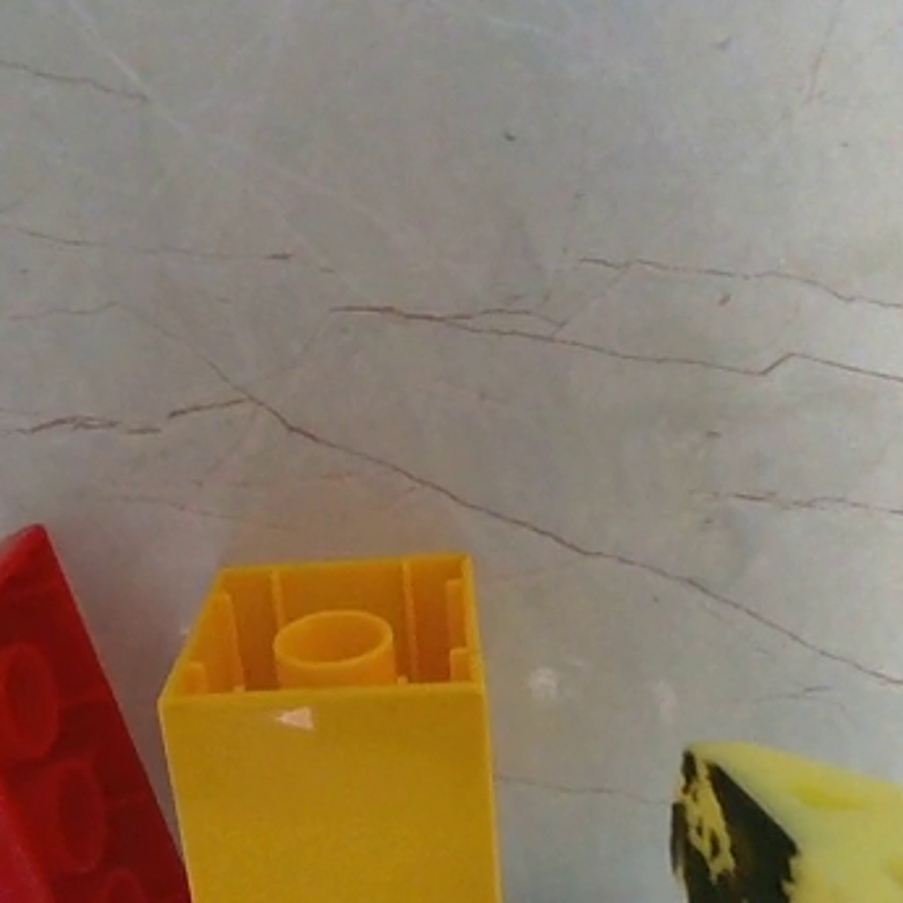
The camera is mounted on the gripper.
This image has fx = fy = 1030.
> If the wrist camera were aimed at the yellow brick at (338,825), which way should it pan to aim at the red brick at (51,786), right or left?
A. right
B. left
B
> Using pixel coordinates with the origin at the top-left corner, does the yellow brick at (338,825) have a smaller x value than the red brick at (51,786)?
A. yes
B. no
B
